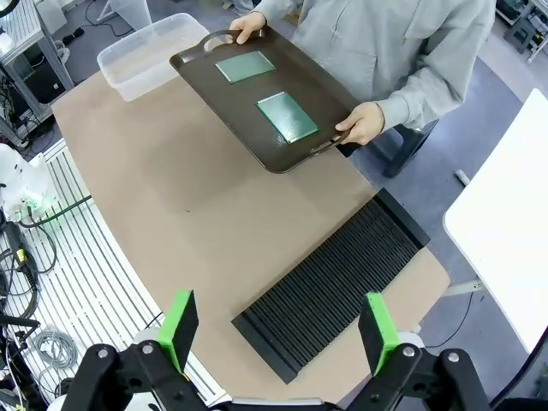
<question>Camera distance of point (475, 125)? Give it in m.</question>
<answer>1.984</answer>
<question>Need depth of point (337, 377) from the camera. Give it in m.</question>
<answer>0.613</answer>
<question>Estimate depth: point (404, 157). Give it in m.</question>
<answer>1.587</answer>
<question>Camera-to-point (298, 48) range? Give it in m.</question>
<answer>0.672</answer>
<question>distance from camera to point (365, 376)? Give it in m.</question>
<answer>0.617</answer>
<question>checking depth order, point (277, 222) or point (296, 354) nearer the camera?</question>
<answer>point (296, 354)</answer>
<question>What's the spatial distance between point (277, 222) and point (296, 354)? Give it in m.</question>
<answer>0.306</answer>
